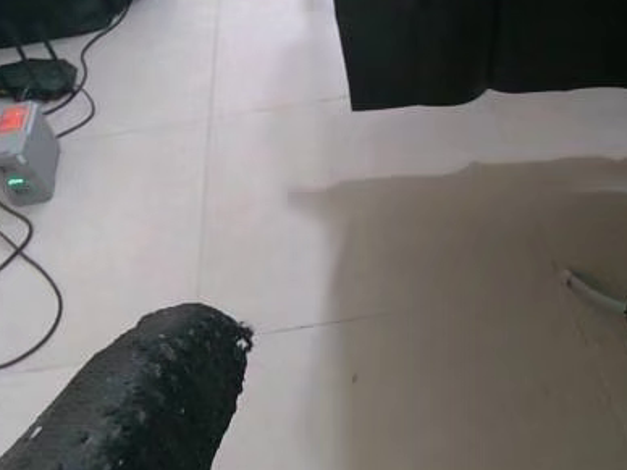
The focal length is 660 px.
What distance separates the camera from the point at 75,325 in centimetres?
104.9

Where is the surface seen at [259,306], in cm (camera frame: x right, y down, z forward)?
(-8.1, 11.0, 101.3)

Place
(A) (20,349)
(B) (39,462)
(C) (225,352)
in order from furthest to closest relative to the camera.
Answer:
(A) (20,349) → (C) (225,352) → (B) (39,462)

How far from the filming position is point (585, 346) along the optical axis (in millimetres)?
868

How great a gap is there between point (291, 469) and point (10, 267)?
0.625 m

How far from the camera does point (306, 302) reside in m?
1.004

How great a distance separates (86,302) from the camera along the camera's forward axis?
3.536 feet

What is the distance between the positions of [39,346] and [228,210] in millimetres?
360

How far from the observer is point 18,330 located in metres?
1.063

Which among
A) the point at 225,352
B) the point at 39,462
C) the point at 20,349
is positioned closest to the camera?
the point at 39,462

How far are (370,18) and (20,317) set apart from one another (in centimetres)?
70.0

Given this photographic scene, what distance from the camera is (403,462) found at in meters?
0.818

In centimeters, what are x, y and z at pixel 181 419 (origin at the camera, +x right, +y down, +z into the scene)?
(-1.6, 2.2, 8.0)

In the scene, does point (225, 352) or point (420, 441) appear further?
point (420, 441)

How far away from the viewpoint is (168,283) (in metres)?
1.075

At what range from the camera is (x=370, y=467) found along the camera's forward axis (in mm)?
821

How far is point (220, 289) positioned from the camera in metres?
1.046

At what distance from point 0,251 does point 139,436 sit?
48.71 inches

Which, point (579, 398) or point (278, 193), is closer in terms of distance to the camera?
point (579, 398)

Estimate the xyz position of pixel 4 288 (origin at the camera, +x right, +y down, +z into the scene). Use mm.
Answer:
(-498, 89, 1136)

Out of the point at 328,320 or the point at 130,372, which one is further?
the point at 328,320

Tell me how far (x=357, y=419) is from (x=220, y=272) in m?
0.345

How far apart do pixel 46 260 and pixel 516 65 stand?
2.674ft
